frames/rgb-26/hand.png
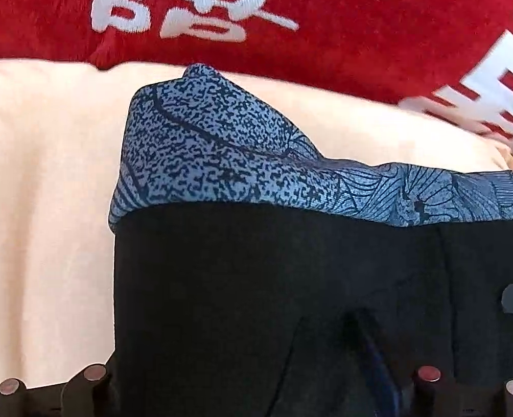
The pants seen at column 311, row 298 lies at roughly 10.2 cm from the camera.
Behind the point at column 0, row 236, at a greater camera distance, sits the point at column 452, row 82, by 8.1 cm.
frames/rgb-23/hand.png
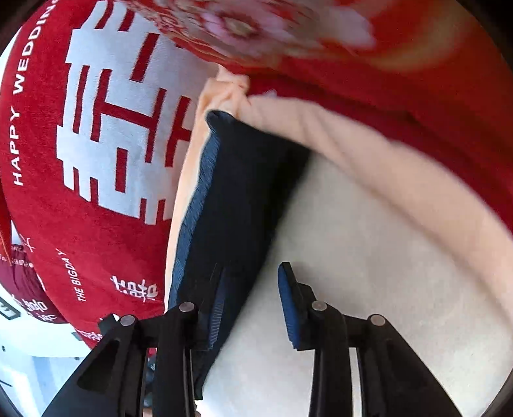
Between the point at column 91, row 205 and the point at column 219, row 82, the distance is 29.1 cm.
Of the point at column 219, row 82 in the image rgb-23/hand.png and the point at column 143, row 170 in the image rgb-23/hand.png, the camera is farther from the point at column 143, row 170 in the image rgb-23/hand.png.
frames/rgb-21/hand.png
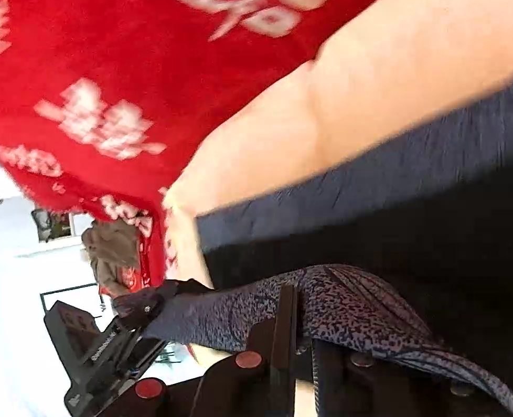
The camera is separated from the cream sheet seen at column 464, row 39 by 11.4 cm.
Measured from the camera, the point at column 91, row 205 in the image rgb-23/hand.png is 26.4 cm away.
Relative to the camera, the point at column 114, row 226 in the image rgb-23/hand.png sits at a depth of 29.7 cm.
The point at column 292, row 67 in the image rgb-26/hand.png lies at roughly 24.2 cm from the camera.
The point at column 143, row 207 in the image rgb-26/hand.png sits 9.7 cm from the camera.
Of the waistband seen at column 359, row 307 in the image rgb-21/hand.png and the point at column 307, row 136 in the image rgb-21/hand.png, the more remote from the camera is the point at column 307, row 136 in the image rgb-21/hand.png.
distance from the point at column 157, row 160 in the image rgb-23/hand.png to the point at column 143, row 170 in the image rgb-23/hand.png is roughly 2.8 cm
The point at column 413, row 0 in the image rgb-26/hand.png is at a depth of 17.7 cm.
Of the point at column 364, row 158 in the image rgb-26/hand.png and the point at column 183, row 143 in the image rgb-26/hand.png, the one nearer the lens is the point at column 183, row 143 in the image rgb-26/hand.png.
